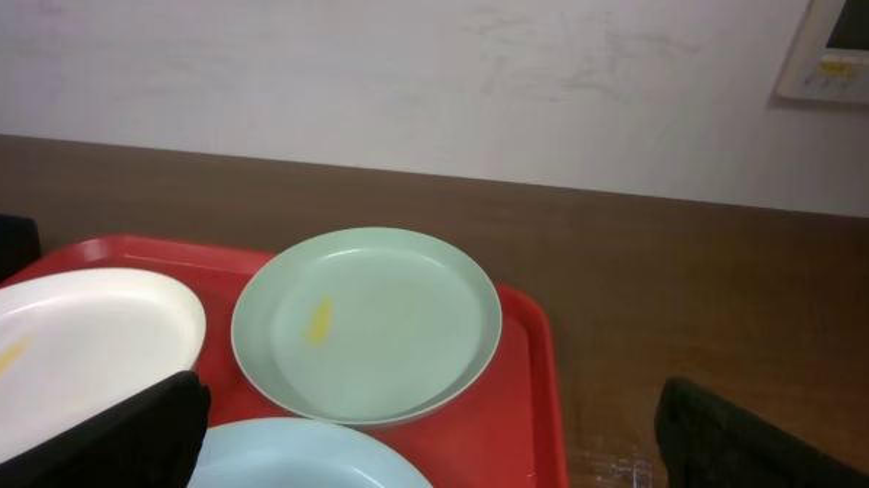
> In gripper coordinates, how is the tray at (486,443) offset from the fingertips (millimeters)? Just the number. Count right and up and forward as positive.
+33, -159, +125
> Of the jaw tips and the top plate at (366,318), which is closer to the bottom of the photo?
the jaw tips
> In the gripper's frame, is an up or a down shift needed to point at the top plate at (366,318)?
down
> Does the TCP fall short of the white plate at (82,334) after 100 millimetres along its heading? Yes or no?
yes
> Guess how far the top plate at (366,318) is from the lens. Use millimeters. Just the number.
353
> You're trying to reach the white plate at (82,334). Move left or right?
left
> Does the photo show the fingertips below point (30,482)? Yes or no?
no
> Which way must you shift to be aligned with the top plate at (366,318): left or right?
left
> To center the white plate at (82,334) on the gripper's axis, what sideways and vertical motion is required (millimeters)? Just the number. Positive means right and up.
-245, -135
